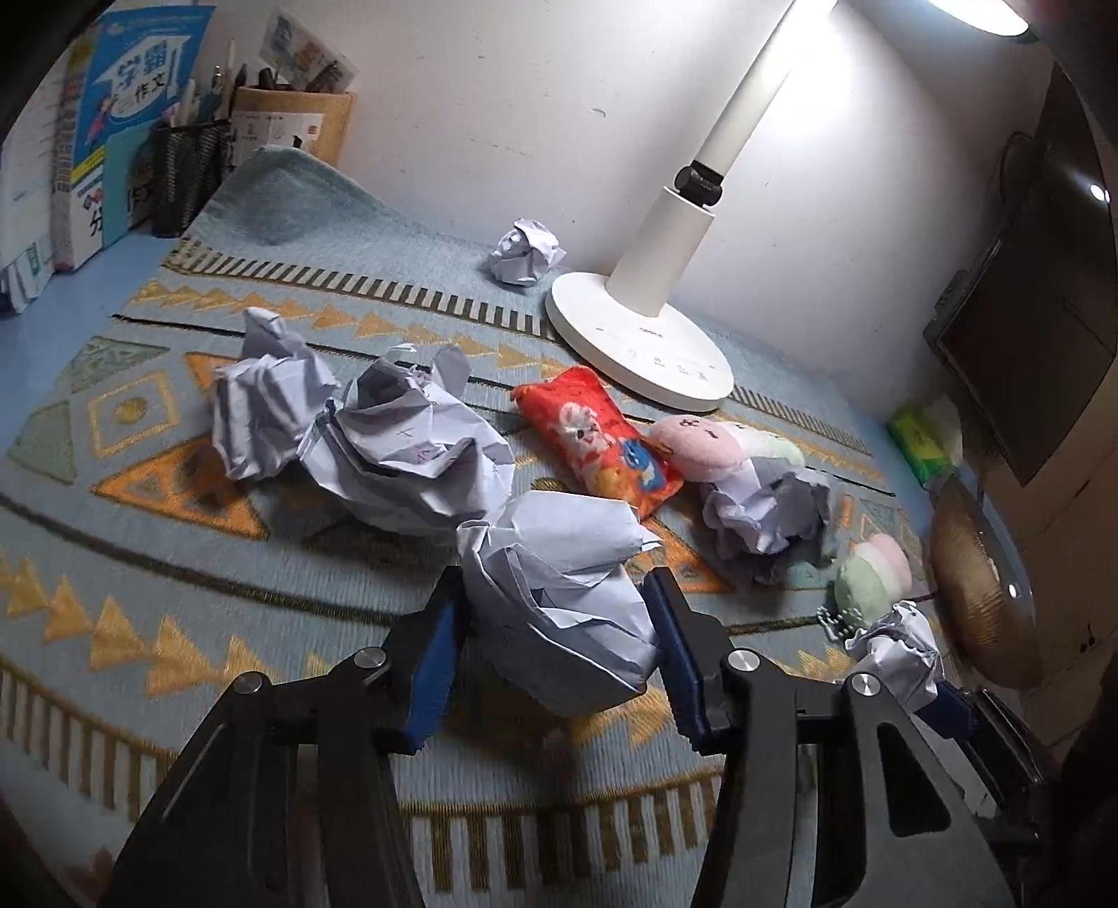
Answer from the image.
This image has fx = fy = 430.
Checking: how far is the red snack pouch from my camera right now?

about 18.1 cm

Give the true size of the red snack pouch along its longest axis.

about 7.3 cm

